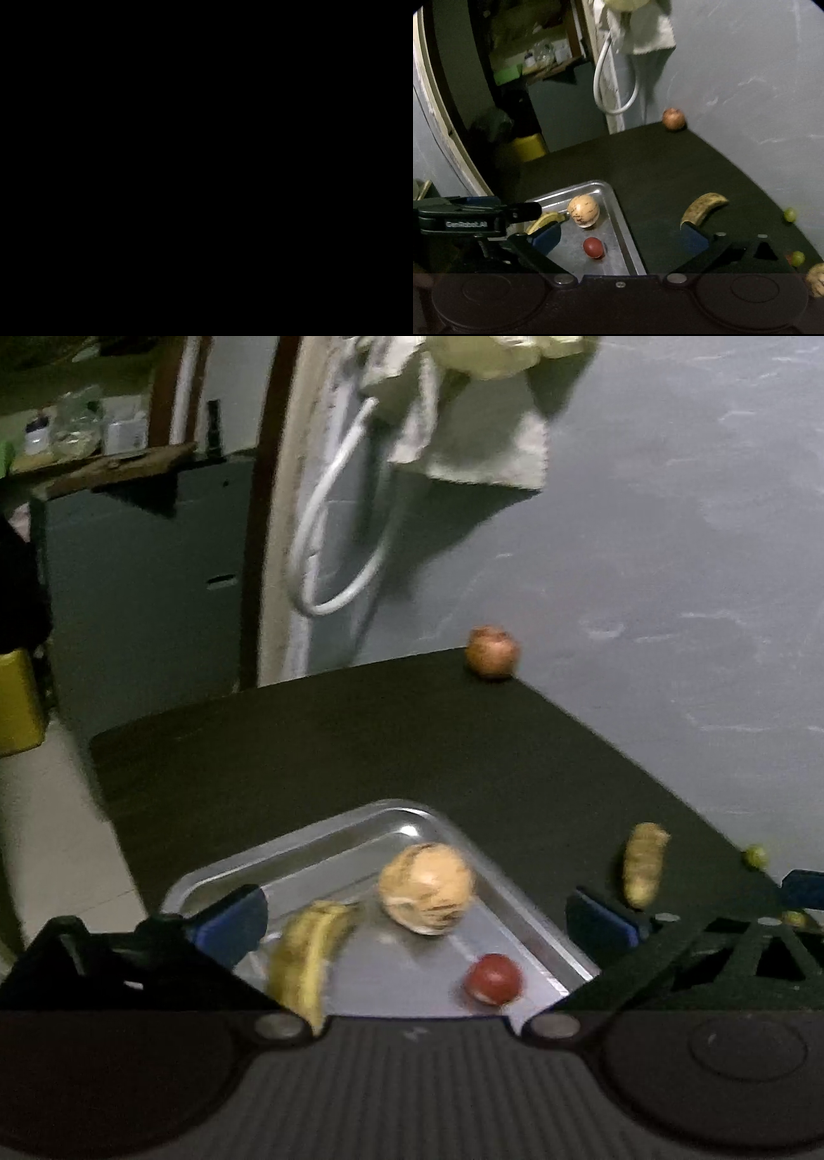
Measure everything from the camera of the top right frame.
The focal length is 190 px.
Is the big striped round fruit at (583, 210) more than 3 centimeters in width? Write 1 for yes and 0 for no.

1

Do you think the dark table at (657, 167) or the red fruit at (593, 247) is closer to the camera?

the red fruit

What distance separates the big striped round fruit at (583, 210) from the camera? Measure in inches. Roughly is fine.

11 inches

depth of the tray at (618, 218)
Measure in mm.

308 millimeters

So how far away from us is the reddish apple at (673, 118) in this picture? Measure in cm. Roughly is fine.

48 centimeters

